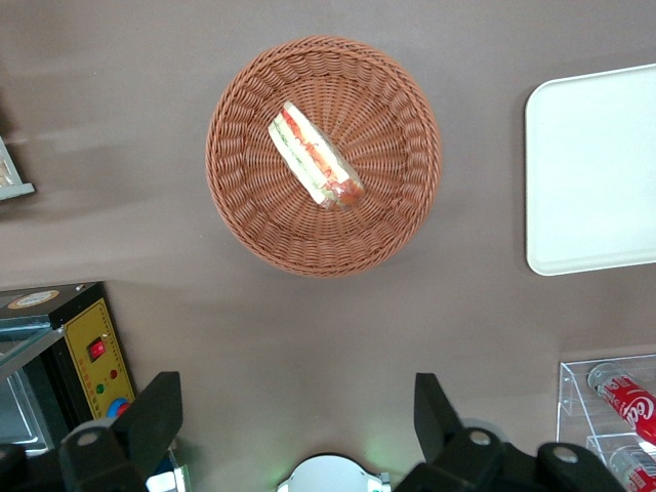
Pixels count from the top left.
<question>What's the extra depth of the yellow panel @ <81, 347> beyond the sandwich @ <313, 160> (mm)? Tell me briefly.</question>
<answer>I'd say 98 mm.</answer>
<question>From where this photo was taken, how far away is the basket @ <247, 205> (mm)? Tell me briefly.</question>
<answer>Depth: 545 mm.</answer>
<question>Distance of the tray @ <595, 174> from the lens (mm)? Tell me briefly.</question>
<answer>It's 537 mm away.</answer>
